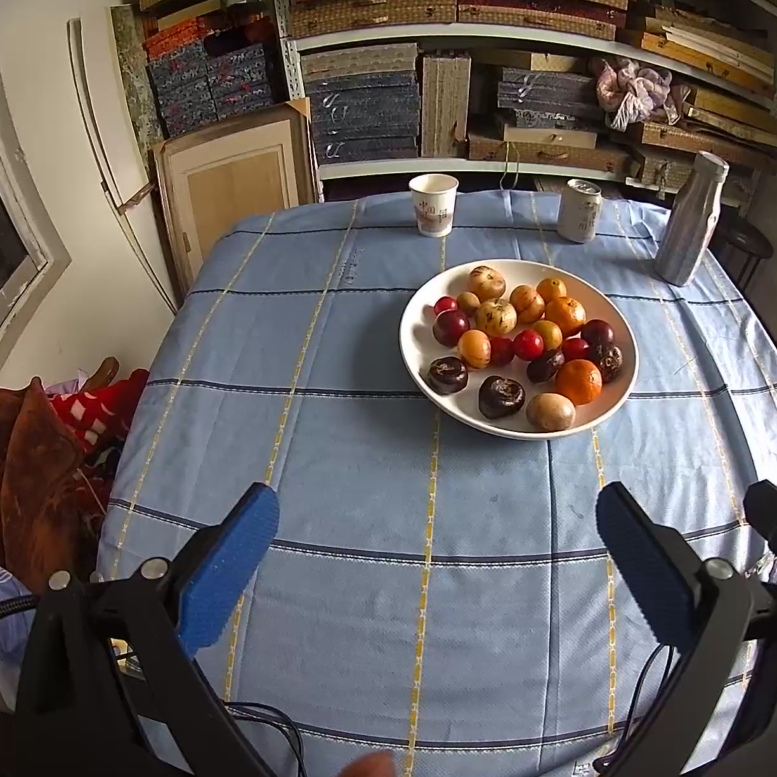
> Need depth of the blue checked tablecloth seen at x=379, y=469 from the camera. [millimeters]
348
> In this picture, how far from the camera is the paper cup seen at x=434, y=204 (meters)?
0.526
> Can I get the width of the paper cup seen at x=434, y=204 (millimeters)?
60
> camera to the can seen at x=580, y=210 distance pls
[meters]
0.519
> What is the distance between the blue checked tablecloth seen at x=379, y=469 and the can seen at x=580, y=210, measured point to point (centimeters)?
46.1
